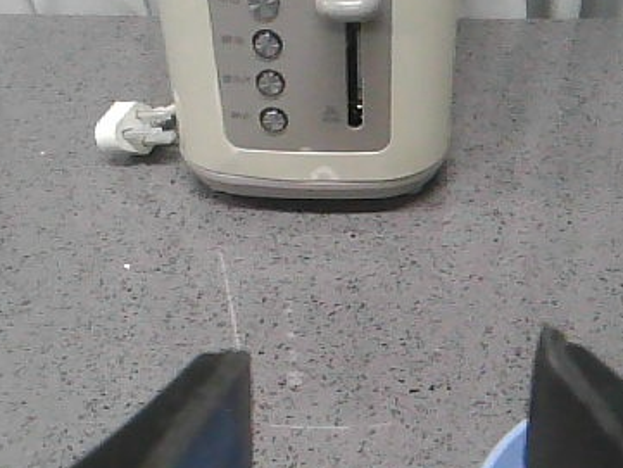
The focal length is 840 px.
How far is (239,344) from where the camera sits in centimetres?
39.6

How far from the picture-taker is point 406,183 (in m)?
0.452

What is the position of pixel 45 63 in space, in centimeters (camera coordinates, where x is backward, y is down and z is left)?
(-62.4, -12.2, 18.9)

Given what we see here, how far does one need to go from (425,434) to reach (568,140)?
242 mm

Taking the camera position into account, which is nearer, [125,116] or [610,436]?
[610,436]

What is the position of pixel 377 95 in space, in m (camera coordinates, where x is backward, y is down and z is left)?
(-0.412, -0.068, -0.032)

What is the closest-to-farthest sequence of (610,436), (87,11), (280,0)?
(610,436) < (280,0) < (87,11)

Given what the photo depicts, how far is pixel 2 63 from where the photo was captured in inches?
24.67

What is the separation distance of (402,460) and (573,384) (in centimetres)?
25.2

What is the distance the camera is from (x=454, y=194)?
47.6cm

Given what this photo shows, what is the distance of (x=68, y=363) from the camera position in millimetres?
394

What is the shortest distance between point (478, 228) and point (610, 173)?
3.84 inches

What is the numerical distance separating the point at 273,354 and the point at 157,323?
2.36 inches

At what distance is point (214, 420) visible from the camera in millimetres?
100

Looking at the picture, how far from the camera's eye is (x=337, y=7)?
0.360 m

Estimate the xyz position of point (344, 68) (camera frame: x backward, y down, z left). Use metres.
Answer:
(-0.402, -0.079, -0.016)

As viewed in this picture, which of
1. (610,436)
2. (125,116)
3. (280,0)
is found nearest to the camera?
(610,436)

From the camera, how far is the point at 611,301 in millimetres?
403

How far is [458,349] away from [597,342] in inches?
2.55

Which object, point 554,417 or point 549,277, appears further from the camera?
point 549,277

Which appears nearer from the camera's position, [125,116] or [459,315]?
[459,315]

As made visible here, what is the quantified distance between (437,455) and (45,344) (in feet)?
0.613

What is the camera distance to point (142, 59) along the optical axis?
0.622m
